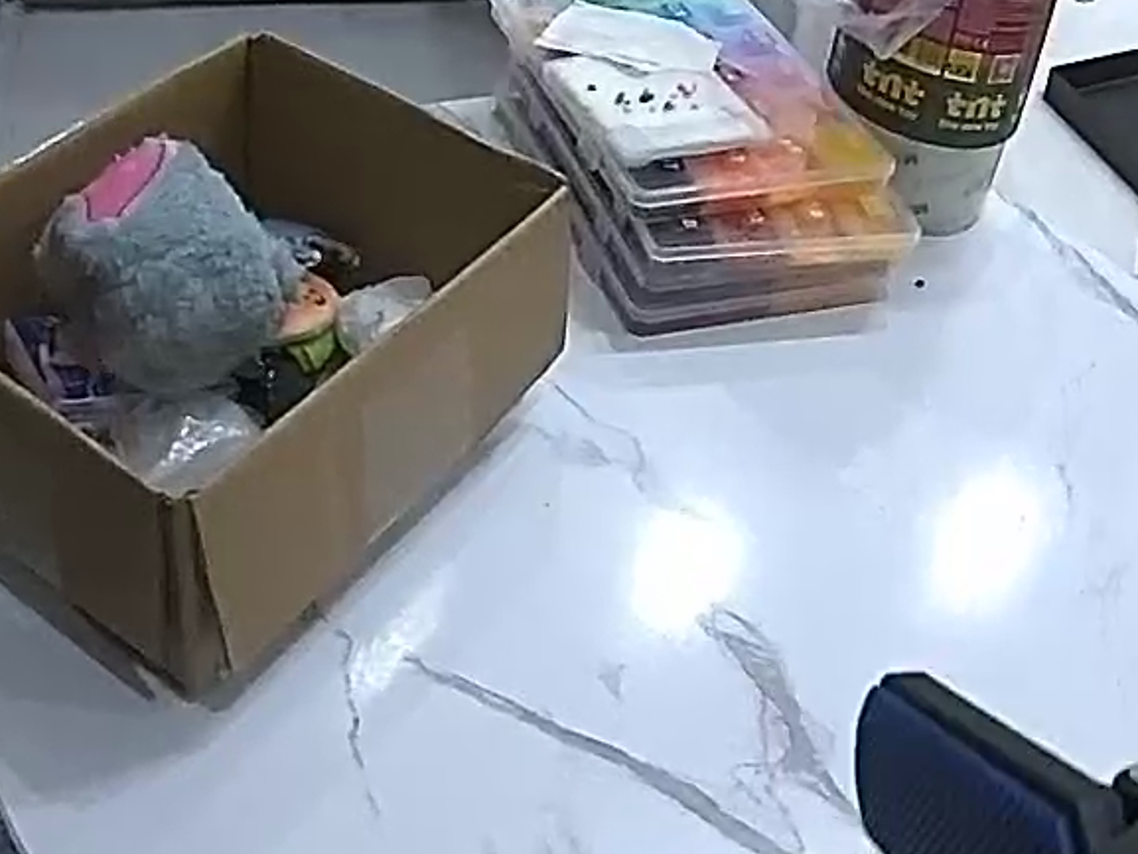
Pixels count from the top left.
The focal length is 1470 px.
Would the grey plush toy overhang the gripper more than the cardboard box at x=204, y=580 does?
no
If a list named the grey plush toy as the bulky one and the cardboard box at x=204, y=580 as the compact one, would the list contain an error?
yes
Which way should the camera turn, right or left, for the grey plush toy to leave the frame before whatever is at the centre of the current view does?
right
